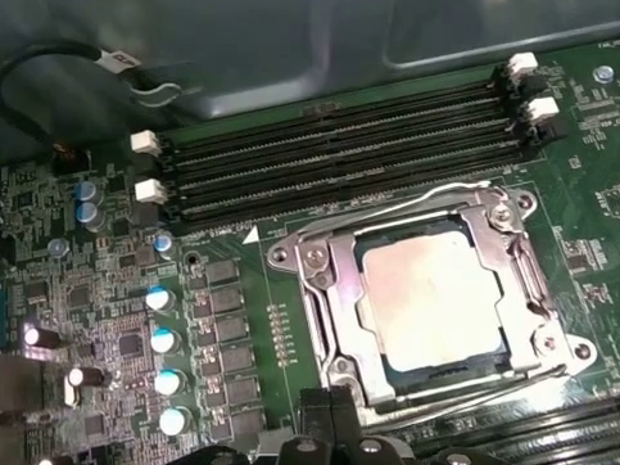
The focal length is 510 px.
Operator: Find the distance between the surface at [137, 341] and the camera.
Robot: Its depth is about 17.9 centimetres.
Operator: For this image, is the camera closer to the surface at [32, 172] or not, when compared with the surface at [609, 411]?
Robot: no
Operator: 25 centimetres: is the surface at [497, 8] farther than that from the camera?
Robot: no
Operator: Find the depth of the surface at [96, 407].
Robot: Roughly 17.3 centimetres from the viewpoint.
